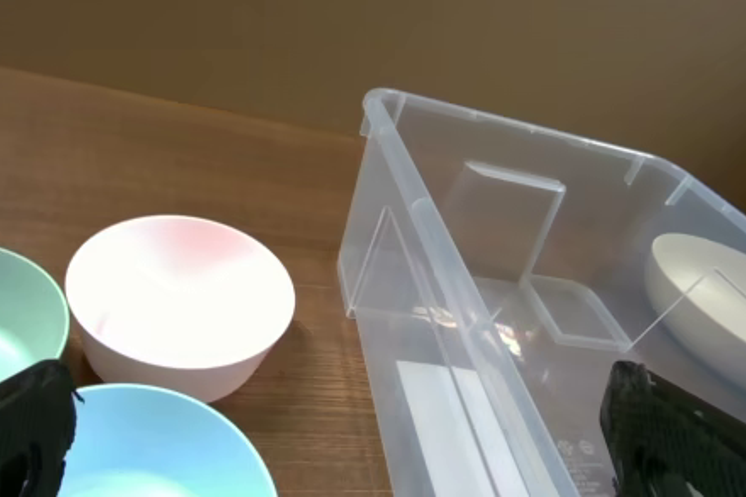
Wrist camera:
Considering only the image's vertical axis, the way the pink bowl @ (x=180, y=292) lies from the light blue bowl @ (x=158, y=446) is up.
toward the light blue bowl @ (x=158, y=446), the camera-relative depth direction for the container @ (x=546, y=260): closer
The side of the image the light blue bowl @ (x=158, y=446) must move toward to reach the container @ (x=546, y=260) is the right.
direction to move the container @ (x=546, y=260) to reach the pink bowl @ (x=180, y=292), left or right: left
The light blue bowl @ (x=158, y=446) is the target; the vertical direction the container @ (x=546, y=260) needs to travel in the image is down.
